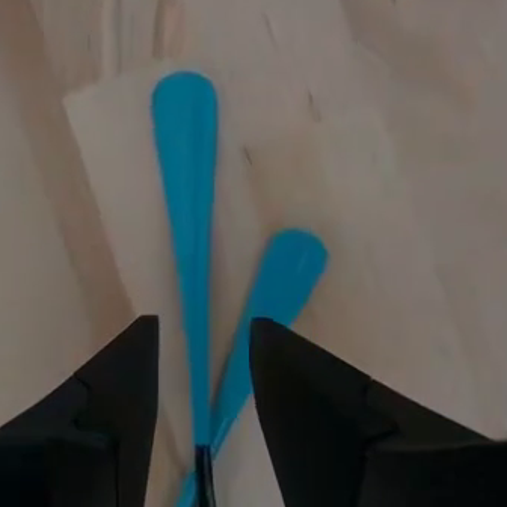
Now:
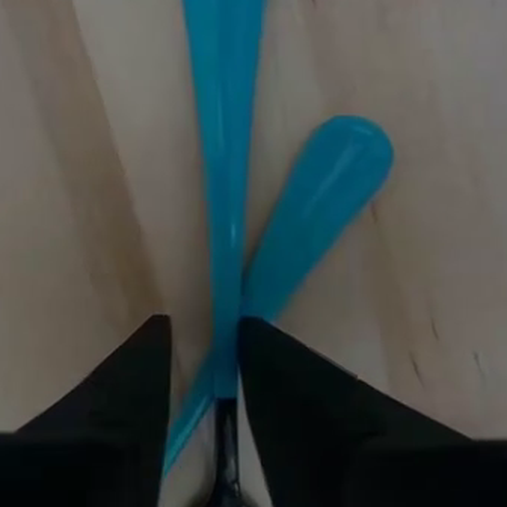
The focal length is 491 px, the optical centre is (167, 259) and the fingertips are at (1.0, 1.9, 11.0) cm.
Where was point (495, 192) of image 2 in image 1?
[390, 287]
